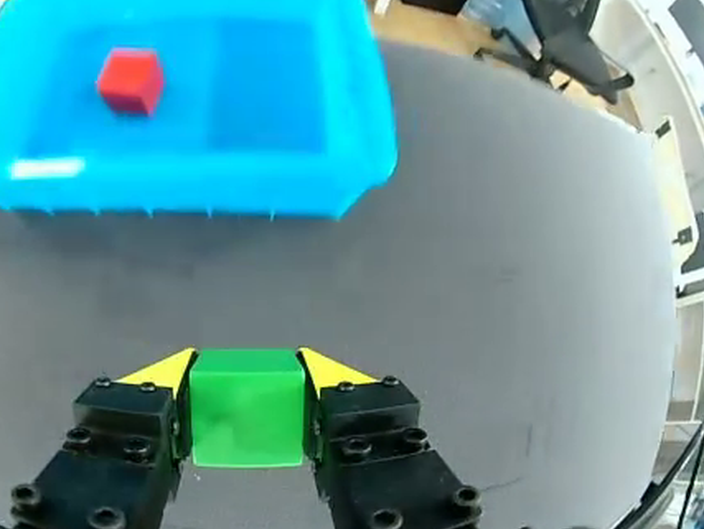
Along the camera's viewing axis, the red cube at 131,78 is 5.6 inches out.
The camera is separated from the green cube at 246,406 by 3.5 inches.
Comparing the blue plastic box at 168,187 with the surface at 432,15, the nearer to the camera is the blue plastic box at 168,187.
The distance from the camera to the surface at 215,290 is 6.8 inches.
